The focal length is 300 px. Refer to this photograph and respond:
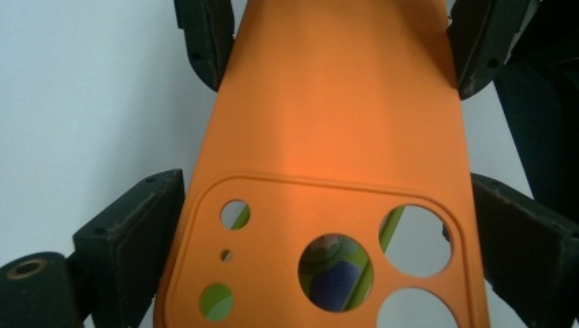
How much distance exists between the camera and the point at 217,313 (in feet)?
0.47

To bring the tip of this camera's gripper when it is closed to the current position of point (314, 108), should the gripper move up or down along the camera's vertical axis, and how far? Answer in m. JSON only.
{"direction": "up", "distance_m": 0.023}

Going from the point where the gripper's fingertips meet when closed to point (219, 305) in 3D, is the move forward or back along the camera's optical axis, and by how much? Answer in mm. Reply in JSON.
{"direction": "forward", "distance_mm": 30}

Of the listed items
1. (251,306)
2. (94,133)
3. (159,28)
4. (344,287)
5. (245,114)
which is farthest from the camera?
(159,28)

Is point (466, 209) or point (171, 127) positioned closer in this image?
point (466, 209)

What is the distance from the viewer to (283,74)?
92mm

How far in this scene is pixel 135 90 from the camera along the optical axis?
20.3 cm

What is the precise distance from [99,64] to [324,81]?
199 millimetres

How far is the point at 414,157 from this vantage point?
80 millimetres

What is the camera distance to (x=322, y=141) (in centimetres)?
7.6

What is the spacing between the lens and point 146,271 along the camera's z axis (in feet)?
0.23

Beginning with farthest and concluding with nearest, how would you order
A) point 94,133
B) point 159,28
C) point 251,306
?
point 159,28
point 94,133
point 251,306

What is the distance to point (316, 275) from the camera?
14.9cm

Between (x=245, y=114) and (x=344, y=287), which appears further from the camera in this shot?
(x=344, y=287)

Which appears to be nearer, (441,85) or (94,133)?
(441,85)

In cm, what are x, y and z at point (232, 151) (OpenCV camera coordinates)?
(-1.4, -0.3, 7.5)

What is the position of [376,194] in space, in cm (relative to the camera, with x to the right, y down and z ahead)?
(2.2, 0.8, 7.5)

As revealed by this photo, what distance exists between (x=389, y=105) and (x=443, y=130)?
0.054 feet

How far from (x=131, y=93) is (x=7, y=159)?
0.08 m

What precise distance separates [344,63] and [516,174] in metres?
0.16

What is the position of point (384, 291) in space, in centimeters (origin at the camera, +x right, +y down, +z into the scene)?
(1.9, 2.6, 6.1)

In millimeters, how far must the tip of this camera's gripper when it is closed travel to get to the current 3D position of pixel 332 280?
63

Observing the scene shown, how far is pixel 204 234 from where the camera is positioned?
6.8cm

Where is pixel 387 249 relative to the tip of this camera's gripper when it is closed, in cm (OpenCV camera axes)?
(4.5, 4.0, 5.2)

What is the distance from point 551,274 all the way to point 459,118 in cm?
4.2

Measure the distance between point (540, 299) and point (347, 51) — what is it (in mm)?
78

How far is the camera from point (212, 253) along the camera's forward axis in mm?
65
